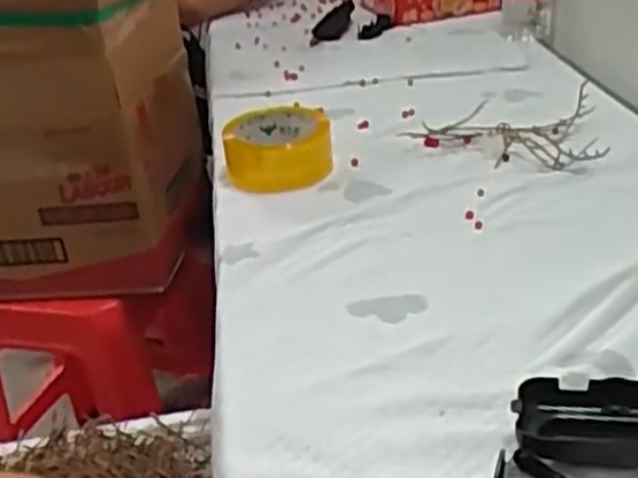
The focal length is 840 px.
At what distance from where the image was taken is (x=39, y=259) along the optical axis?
4.071 ft

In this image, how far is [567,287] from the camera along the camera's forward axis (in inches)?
24.11

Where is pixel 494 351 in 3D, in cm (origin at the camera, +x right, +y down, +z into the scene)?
(11.4, 7.3, 54.4)

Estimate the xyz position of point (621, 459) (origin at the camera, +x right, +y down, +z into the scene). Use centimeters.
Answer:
(15.6, 11.4, 43.3)

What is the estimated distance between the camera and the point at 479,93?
41.97 inches

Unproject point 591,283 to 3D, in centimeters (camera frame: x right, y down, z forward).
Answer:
(19.9, 3.2, 61.2)

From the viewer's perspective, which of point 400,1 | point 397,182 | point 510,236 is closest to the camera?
point 510,236

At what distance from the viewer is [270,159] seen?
0.806 meters

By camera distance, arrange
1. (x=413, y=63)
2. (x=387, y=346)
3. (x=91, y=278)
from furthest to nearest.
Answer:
1. (x=91, y=278)
2. (x=413, y=63)
3. (x=387, y=346)

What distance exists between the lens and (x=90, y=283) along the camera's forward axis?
4.141 ft

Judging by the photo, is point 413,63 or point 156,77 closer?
point 413,63

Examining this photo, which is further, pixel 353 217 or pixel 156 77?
pixel 156 77

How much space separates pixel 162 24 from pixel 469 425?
104.3 cm

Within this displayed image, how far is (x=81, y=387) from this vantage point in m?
1.463

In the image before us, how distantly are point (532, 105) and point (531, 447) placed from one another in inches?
25.05

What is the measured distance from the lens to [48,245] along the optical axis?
122.4 centimetres

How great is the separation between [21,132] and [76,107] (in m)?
0.092

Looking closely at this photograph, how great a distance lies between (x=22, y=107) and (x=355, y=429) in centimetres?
82.3

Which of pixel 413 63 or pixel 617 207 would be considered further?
pixel 413 63

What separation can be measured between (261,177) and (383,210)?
128 millimetres

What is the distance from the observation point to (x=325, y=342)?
1.915 ft

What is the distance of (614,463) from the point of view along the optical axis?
1.425ft

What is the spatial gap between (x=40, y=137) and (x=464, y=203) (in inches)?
25.62
